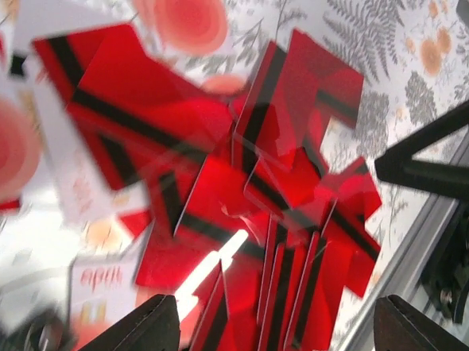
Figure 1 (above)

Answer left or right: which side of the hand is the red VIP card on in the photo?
Right.

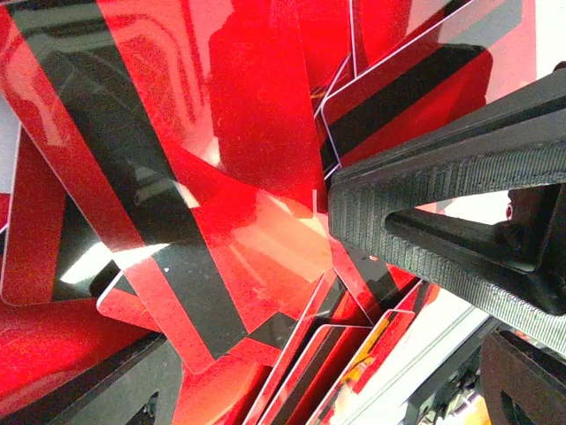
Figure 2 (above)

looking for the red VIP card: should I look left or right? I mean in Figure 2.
Left.

